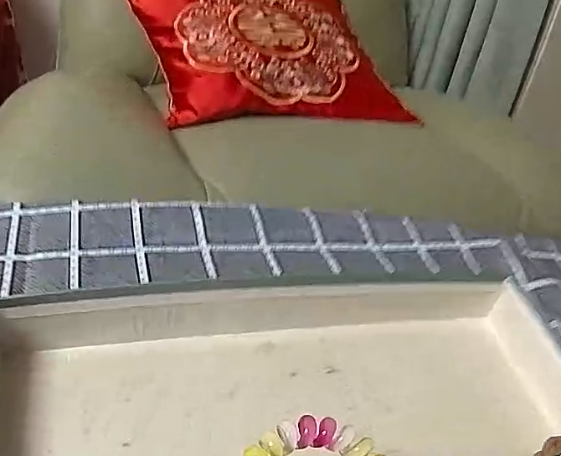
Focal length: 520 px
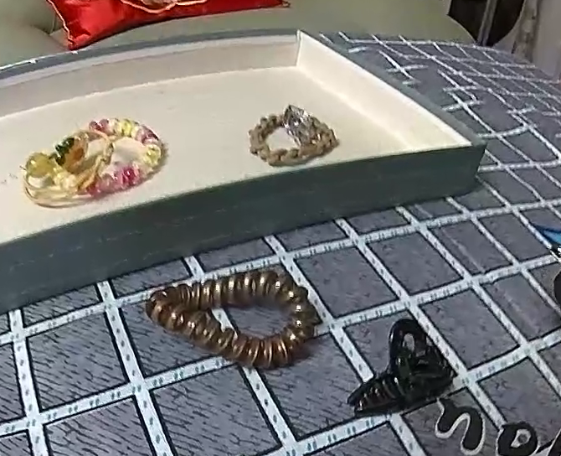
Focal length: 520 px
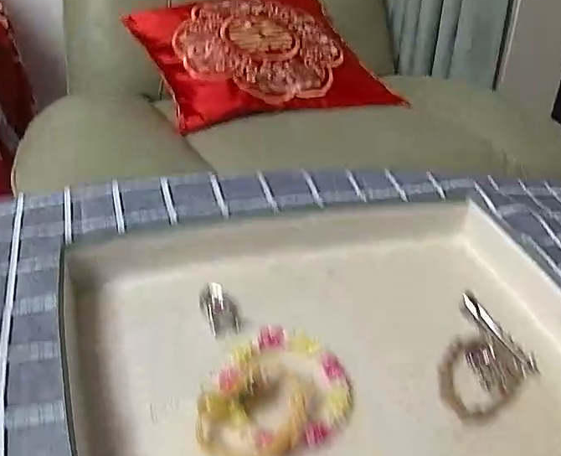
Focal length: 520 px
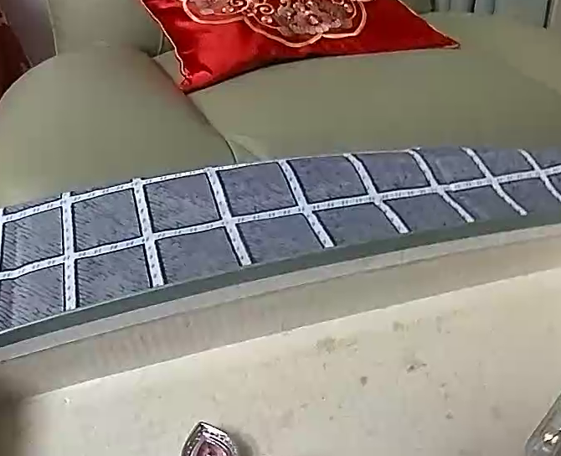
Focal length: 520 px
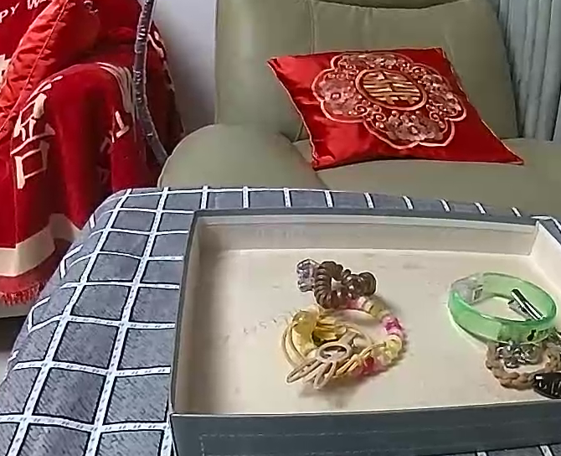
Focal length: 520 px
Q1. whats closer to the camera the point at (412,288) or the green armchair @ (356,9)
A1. the point at (412,288)

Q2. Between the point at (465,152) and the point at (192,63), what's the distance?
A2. 1007 millimetres

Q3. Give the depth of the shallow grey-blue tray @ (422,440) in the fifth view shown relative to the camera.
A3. 217 millimetres

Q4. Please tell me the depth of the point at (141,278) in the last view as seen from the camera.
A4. 360 millimetres

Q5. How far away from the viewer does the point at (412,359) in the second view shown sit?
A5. 166 millimetres

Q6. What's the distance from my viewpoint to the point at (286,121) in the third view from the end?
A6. 822 millimetres

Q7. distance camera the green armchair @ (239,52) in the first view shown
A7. 787 millimetres

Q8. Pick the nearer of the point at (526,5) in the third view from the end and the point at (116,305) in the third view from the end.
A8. the point at (116,305) in the third view from the end

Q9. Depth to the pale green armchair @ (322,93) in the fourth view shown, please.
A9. 603 millimetres

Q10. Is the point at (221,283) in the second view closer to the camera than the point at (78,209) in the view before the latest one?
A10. yes

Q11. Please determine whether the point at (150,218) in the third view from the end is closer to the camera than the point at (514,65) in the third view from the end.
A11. yes

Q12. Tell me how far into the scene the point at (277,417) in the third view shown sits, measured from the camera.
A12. 223 millimetres

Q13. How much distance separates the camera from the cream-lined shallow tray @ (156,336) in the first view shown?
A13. 236 millimetres

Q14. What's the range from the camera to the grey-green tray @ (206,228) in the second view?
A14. 220 millimetres

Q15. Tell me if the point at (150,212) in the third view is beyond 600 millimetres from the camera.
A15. no

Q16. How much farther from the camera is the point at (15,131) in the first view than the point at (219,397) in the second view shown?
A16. 373 millimetres

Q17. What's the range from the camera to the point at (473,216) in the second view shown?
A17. 282 millimetres

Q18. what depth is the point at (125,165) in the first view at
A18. 531 millimetres

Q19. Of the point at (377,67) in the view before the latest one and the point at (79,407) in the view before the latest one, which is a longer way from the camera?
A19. the point at (377,67) in the view before the latest one

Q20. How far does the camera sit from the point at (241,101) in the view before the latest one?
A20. 610 millimetres

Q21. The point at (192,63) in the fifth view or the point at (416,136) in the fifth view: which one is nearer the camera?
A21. the point at (416,136) in the fifth view

